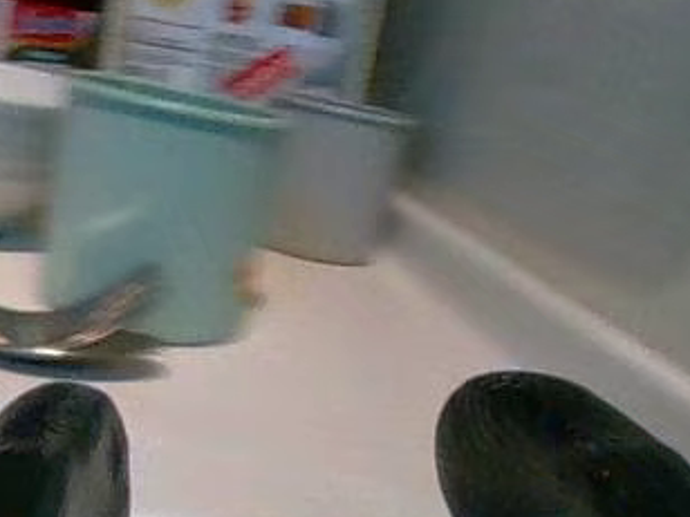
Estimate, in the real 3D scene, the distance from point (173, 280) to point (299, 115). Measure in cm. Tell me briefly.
Point (299, 115) lies at a distance from point (173, 280) of about 20.2 cm.
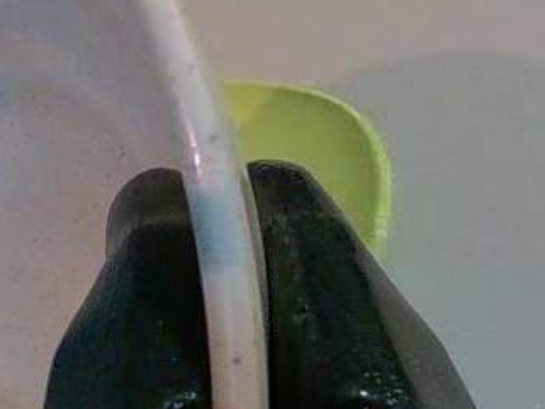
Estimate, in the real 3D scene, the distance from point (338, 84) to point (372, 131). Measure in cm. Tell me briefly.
Point (372, 131) lies at a distance from point (338, 84) of about 4.5 cm.
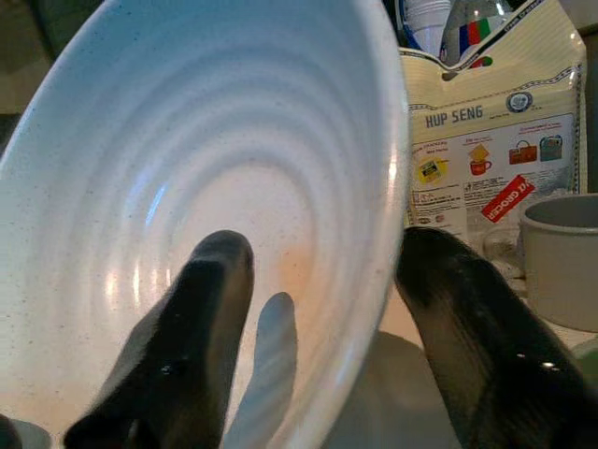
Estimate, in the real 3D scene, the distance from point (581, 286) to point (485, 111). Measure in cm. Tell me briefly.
Point (485, 111) lies at a distance from point (581, 286) of about 14.9 cm.
